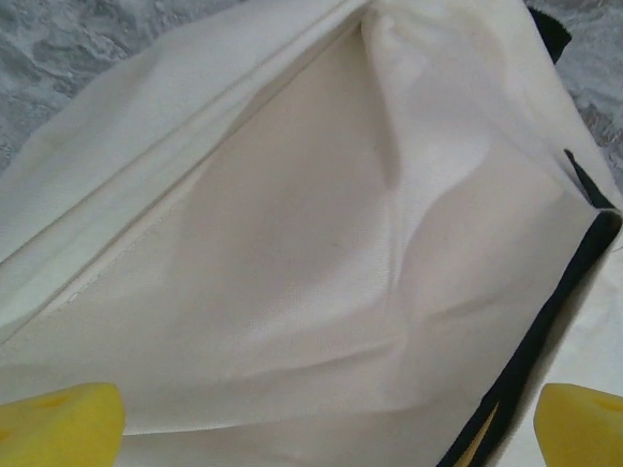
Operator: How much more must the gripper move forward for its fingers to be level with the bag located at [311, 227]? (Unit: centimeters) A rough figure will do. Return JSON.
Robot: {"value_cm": 11}
